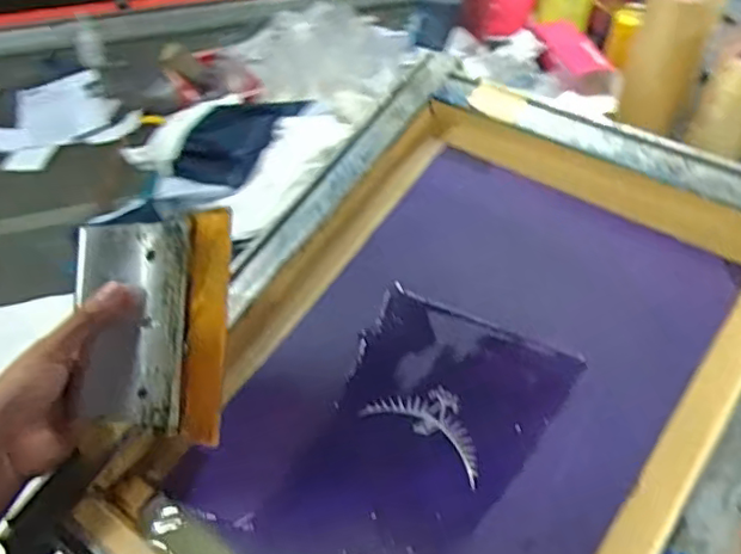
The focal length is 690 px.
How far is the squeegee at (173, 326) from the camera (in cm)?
50.0
